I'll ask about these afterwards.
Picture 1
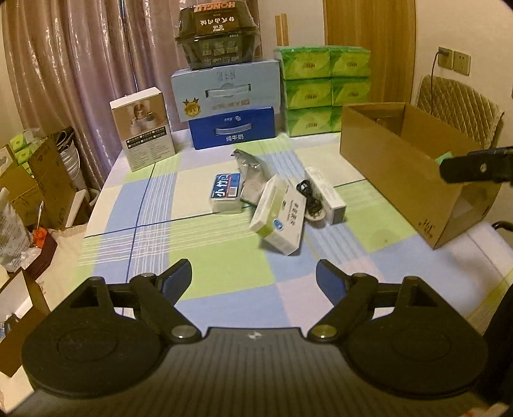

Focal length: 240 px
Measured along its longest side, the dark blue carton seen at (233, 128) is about 22.2 centimeters.
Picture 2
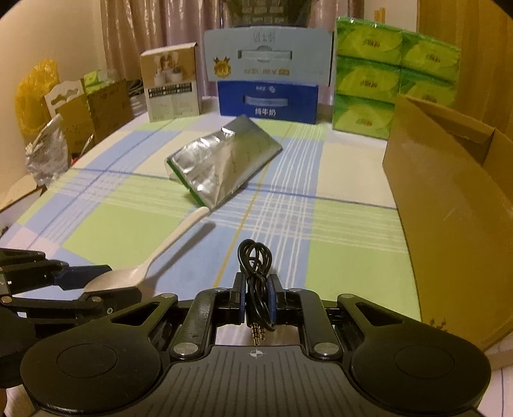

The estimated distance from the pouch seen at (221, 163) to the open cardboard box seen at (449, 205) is 24.7 centimeters.
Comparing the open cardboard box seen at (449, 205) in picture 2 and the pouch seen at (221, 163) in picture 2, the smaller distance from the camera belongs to the open cardboard box.
